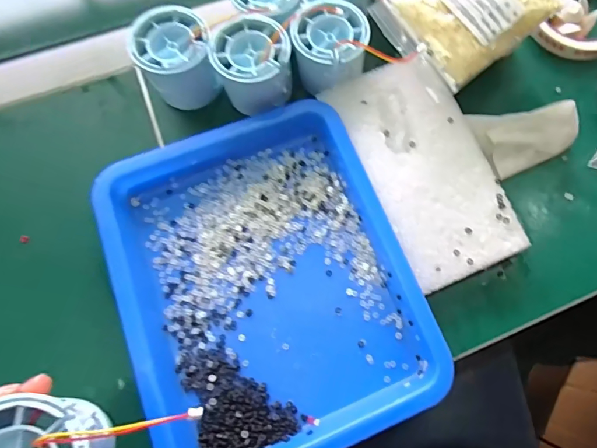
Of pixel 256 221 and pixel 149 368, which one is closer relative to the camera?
pixel 149 368

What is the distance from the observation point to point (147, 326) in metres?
0.290

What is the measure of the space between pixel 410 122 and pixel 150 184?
0.191m

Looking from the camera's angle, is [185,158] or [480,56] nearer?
[480,56]

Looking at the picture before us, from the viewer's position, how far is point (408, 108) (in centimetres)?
30.7

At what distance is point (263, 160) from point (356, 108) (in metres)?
0.079

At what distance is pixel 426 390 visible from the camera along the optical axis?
0.845 feet

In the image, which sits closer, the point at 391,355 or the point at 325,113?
the point at 391,355

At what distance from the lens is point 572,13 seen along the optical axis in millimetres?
327

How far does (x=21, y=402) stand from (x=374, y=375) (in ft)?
0.603

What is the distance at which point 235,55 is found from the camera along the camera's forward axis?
0.308 m

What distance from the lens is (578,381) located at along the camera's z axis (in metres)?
0.664

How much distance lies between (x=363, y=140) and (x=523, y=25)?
132mm

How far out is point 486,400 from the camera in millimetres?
443

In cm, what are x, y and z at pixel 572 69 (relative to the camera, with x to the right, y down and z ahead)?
(23.0, -13.0, 33.7)

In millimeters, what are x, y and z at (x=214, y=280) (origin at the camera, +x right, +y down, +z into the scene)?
(-55, 37, 306)

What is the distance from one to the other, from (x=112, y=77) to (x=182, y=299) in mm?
192

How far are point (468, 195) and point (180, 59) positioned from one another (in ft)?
0.719

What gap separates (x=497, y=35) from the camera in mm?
268

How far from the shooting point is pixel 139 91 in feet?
1.164

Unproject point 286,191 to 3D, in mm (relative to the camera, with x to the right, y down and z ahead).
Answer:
(-8, -24, 320)
